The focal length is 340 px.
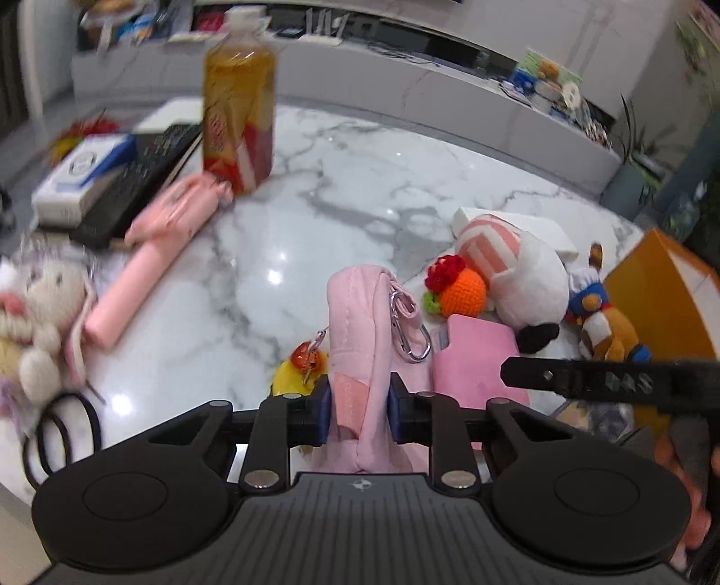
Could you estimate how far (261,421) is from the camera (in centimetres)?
8.2

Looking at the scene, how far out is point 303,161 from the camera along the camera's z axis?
14.15 inches

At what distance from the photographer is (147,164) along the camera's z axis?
0.271 meters

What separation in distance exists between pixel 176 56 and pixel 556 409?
196.0 cm

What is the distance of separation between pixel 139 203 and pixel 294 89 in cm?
145.0

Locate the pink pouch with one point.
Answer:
(360,324)

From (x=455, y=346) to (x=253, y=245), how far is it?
17.9cm

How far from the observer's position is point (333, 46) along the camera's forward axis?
3.887 ft

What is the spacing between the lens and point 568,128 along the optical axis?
131.8cm

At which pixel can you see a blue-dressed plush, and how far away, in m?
(603,324), 0.234 m

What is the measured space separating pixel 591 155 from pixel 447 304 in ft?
6.029

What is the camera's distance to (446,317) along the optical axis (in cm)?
24.8

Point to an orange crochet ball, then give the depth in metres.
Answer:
(464, 293), 0.239 metres

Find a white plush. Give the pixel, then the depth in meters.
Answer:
(527, 279), 0.227 meters

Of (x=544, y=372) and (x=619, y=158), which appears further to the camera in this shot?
(x=619, y=158)

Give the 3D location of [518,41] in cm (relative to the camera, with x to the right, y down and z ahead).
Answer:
(80.5, -133.0, 119.5)

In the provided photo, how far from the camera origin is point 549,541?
0.038 metres

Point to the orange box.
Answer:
(662, 297)

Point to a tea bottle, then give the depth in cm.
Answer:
(239, 113), 23.7 cm

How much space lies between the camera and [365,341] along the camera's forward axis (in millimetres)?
133

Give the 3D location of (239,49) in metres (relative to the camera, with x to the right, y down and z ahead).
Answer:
(-0.099, -0.203, 0.202)

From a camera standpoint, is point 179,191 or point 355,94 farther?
point 355,94

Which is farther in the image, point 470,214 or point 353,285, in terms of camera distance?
point 470,214
